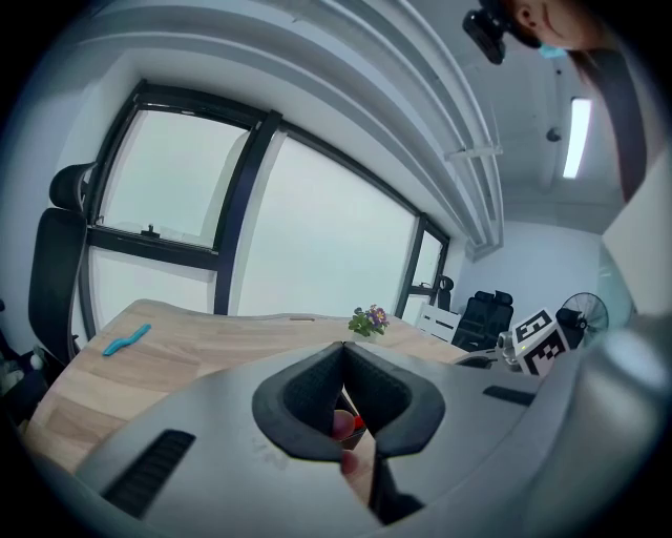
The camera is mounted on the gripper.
Which is at a greater distance from the camera, point <202, 336> or point <441, 355>?

point <441, 355>

From where this photo was taken, how far away is point <320, 257>?

110.9 cm

Pick the nearer of point <329, 266> and point <390, 197>.

point <329, 266>

point <397, 299> further than 70 cm from cam

yes

depth from camera for point <396, 213>

147.1 cm

